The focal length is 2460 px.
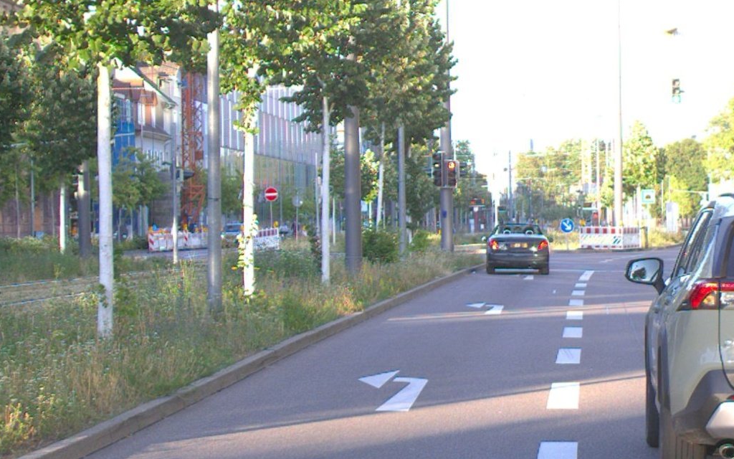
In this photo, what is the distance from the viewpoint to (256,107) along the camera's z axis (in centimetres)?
3331

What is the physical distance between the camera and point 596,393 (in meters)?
20.7

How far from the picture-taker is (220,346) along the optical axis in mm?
23144

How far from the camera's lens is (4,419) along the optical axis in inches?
588

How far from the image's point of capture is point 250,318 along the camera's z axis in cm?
2804

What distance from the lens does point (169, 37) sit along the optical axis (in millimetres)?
23349

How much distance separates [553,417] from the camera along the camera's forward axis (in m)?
18.4

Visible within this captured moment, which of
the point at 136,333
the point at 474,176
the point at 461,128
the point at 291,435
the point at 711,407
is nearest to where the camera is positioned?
the point at 711,407

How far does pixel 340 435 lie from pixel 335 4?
16909 mm

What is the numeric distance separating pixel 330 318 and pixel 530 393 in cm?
964

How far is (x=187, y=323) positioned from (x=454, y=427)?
6.92 m

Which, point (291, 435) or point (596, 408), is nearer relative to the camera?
point (291, 435)

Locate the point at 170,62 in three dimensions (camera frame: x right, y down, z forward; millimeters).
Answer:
(-1856, -1572, 23365)

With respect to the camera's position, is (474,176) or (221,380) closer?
(221,380)

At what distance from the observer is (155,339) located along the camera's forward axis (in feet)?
75.7

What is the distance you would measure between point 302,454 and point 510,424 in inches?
107

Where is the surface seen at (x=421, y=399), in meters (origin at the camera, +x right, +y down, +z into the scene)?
(0.45, 1.39, 20.23)

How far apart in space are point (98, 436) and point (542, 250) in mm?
50211

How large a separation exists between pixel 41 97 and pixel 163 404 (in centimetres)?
4675

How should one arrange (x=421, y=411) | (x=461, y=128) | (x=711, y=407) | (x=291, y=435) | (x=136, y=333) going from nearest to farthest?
1. (x=711, y=407)
2. (x=291, y=435)
3. (x=421, y=411)
4. (x=136, y=333)
5. (x=461, y=128)

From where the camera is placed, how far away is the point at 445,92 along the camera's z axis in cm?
5281

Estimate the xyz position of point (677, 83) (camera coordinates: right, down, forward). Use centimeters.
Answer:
(989, -463, 7825)

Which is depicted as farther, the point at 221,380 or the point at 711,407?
the point at 221,380
